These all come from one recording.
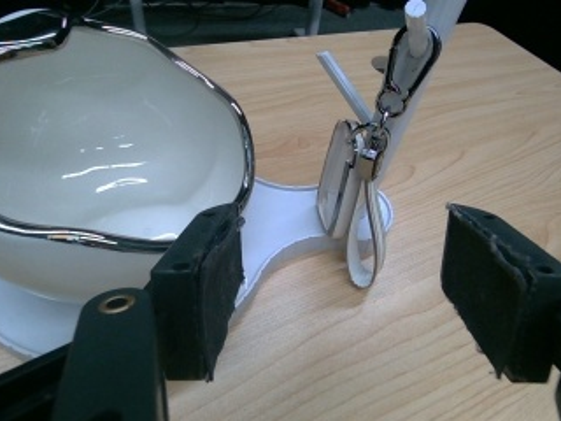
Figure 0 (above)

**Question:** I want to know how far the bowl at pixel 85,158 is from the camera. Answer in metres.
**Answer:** ~0.220 m

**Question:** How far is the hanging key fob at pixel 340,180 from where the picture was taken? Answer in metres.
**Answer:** ~0.225 m

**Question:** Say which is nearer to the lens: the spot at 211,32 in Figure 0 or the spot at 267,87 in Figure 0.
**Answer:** The spot at 267,87 in Figure 0

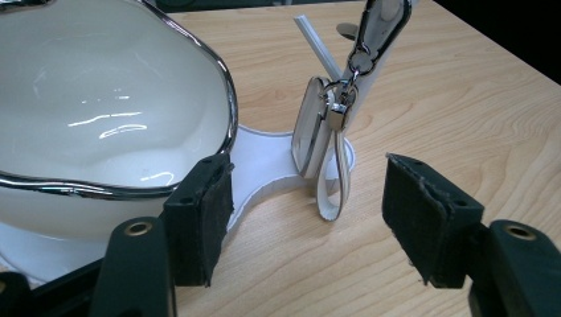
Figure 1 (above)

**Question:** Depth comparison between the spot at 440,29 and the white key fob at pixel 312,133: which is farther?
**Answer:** The spot at 440,29

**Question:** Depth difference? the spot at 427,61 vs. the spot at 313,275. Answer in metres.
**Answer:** ~0.202 m

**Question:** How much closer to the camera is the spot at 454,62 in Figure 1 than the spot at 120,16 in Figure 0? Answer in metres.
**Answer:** 1.302 m

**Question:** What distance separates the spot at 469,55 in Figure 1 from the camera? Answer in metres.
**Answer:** ~0.425 m

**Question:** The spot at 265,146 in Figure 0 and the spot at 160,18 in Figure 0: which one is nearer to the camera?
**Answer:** The spot at 265,146 in Figure 0

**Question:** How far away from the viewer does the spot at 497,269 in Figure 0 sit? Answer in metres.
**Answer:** ~0.076 m

